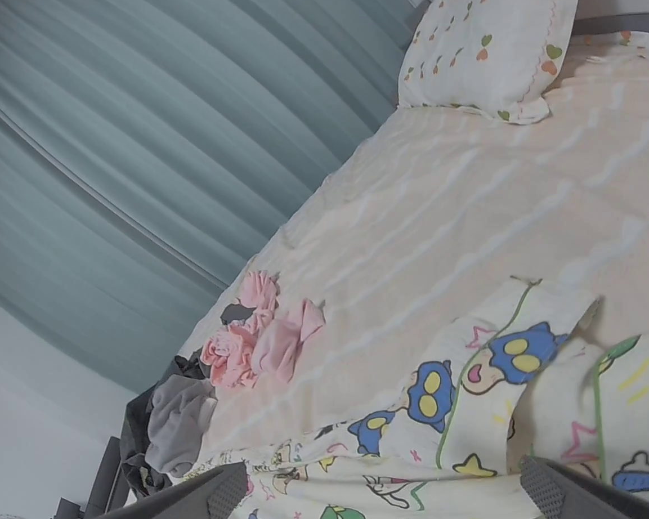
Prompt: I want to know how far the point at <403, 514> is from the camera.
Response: 0.120 meters

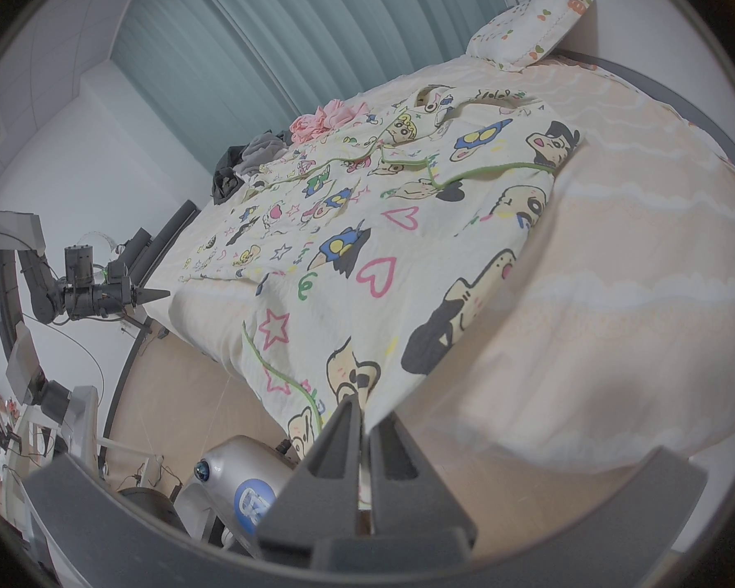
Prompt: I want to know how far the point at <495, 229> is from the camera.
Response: 0.085 meters

